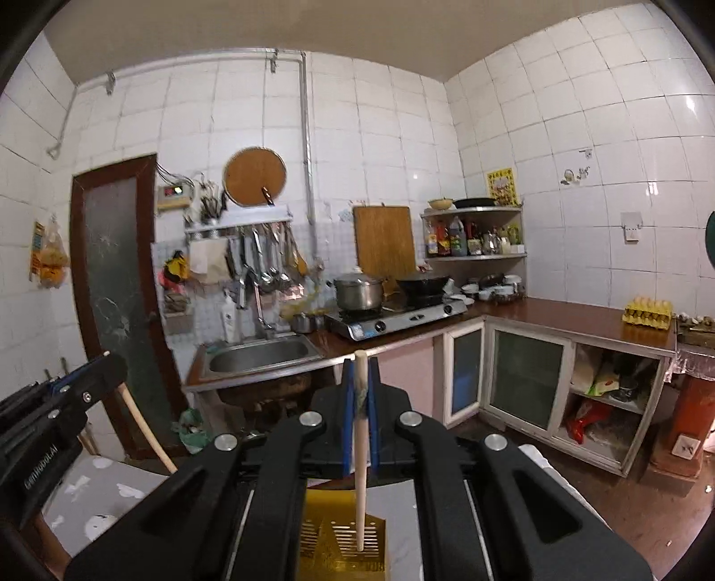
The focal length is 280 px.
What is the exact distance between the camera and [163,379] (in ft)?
4.131

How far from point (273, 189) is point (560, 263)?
72.73 inches

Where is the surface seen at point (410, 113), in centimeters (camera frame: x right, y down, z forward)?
(40.4, -141.8, 181.1)

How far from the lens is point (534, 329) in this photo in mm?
1148

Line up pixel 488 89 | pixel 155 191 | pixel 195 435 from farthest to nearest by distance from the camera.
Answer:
pixel 488 89 → pixel 155 191 → pixel 195 435

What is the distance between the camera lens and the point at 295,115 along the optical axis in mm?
1447

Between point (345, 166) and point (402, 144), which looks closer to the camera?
point (345, 166)

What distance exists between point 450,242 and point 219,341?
1.628m

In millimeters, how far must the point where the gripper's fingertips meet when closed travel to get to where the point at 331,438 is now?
56

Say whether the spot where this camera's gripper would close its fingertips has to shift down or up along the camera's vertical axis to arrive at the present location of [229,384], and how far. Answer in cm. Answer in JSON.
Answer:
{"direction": "down", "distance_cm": 29.7}

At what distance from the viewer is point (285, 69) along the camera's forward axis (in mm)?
1363

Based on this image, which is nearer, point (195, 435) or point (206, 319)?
point (195, 435)

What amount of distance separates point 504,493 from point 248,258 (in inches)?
57.53

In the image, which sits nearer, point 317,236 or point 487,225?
point 317,236

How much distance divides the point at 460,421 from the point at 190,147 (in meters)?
2.268

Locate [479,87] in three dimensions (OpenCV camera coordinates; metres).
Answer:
(0.992, -1.685, 1.628)

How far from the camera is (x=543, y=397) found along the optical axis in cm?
112.4

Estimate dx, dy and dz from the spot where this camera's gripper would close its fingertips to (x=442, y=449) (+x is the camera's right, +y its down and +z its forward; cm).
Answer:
(2.2, 0.6, -6.5)

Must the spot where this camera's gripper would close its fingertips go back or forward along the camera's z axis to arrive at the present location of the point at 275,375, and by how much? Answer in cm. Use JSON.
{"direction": "forward", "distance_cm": 82.9}

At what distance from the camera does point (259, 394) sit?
102.6cm

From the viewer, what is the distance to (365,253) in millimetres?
1709

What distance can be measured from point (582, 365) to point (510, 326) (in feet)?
1.490

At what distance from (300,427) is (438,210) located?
1924 millimetres

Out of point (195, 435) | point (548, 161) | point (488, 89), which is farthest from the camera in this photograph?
point (488, 89)

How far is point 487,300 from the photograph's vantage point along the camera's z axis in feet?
5.710

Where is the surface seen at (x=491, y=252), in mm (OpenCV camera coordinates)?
(887, -270, 1675)

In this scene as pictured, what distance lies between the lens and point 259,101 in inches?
52.58
